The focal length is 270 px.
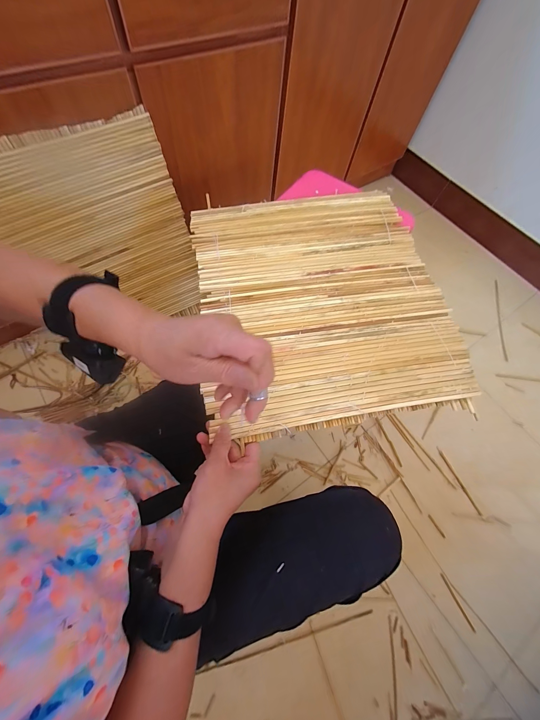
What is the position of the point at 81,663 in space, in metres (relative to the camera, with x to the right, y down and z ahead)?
(-0.131, 0.212, 0.177)

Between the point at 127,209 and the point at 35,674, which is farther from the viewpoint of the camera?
the point at 127,209

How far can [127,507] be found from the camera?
28.5 cm

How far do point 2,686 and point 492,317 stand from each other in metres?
1.42

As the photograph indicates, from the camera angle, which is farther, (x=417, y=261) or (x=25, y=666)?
(x=417, y=261)

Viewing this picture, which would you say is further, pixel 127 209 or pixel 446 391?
pixel 127 209

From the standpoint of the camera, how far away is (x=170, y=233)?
73.1cm

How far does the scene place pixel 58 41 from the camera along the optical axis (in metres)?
0.44

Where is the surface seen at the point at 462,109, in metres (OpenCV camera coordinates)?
(0.744, -0.964, 1.076)

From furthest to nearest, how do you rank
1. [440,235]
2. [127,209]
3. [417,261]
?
[440,235] > [127,209] > [417,261]

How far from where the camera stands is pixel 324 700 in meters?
0.57

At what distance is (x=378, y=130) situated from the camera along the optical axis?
110.3 centimetres

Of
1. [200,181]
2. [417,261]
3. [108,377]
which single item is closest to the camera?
[108,377]

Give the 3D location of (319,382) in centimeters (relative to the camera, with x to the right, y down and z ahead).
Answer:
(7.1, 3.2, 37.7)

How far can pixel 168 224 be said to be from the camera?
0.72m

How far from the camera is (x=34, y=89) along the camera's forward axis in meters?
0.47

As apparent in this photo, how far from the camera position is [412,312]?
0.45 metres

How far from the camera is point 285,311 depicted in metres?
0.42

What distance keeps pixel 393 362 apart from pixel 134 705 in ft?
1.50

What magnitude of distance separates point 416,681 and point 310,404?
76.3 centimetres

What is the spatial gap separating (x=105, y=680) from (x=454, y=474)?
89.4cm

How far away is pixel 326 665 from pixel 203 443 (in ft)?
2.26

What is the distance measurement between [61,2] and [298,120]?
2.432 feet
